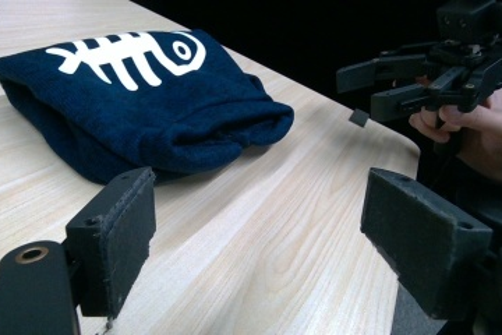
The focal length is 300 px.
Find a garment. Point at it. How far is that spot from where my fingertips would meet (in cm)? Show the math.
Where the fingertips would meet: at (258, 187), depth ≈ 11.4 cm
Garment: at (140, 105), depth ≈ 21.9 cm
Forward = object depth − fingertip depth = 21.9 − 11.4 = 10.5 cm
Right of the fingertips ≈ -7.7 cm
Down from the fingertips ≈ -5.3 cm
Distance = √(forward² + right² + down²) = √(10.5² + (-7.7)² + (-5.3)²) = 14.1 cm
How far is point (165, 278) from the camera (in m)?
0.16
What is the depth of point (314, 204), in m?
0.24
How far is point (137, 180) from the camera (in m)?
0.09
